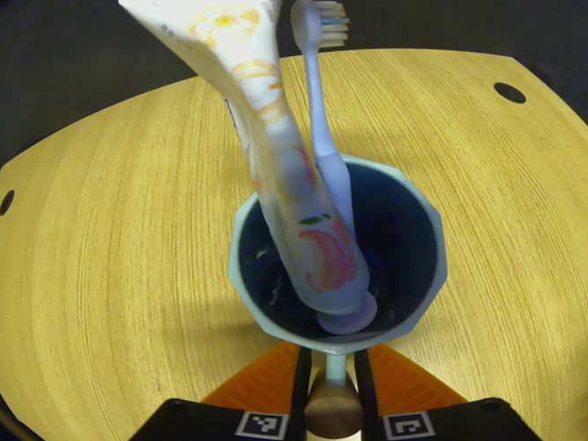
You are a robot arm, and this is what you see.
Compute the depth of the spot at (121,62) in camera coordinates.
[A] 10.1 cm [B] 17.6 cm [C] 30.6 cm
C

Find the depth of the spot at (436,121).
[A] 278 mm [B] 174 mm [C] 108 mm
A

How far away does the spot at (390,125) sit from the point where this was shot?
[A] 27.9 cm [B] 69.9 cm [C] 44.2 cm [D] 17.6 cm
A

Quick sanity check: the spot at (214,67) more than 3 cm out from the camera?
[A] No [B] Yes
B

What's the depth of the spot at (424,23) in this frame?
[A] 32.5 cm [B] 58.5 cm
A

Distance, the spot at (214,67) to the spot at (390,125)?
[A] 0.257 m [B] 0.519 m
A

